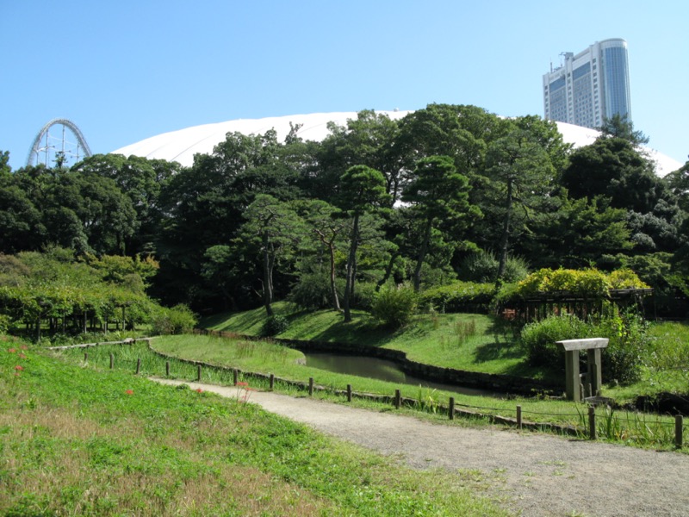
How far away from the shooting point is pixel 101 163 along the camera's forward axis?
51562mm

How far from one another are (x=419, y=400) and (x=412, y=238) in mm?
21140

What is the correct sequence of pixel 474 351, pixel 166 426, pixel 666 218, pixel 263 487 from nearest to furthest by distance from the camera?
pixel 263 487
pixel 166 426
pixel 474 351
pixel 666 218

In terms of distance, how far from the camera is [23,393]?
315 inches

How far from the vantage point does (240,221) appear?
42.4m

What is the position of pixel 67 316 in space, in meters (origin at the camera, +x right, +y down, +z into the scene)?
(-13.42, 2.82, 26.92)

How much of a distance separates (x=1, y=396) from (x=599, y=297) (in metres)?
14.6

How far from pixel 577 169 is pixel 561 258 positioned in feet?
33.7

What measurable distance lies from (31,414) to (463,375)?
1294 centimetres

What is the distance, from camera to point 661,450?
24.5 feet

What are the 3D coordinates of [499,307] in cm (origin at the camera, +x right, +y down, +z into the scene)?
(606, 190, 2164)

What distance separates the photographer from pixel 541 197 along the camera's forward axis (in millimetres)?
28422

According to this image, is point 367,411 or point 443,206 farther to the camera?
point 443,206

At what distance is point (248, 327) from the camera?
3284 cm

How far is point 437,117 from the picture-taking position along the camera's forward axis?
38.3 metres

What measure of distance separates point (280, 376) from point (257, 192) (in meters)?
29.3

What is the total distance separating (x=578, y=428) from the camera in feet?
28.4

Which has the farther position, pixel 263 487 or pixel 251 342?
pixel 251 342

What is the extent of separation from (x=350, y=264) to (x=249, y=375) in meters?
14.7

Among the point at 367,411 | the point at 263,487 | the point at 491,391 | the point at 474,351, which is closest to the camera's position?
the point at 263,487

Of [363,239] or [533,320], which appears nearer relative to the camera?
[533,320]

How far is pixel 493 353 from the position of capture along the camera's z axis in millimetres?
17828

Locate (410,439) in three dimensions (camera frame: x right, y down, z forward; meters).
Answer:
(0.99, 2.71, 8.34)
